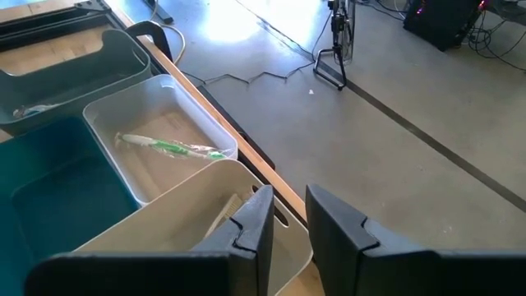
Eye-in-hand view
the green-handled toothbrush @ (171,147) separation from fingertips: 29 cm.
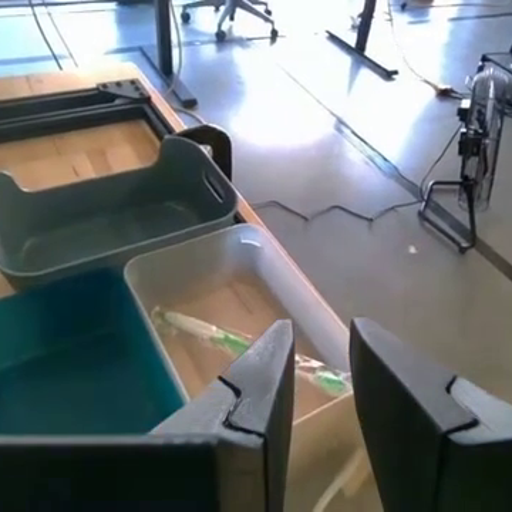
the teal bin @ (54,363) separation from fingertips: 33 cm.
